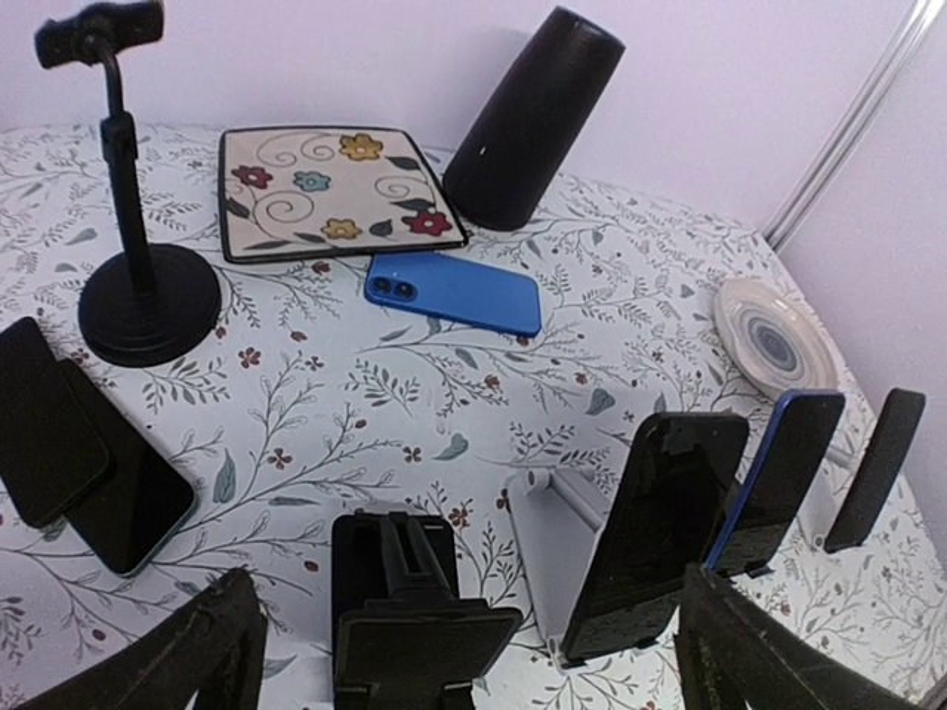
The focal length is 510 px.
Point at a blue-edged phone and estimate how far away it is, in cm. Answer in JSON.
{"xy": [419, 281], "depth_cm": 40.5}
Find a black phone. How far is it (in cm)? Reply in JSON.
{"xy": [133, 514], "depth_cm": 22.5}
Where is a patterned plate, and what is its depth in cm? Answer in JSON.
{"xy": [771, 340], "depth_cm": 50.8}
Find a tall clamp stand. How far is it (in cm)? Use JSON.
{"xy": [150, 303], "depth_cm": 30.3}
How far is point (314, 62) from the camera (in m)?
0.462
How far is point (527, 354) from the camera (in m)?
0.399
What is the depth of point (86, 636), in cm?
18.1
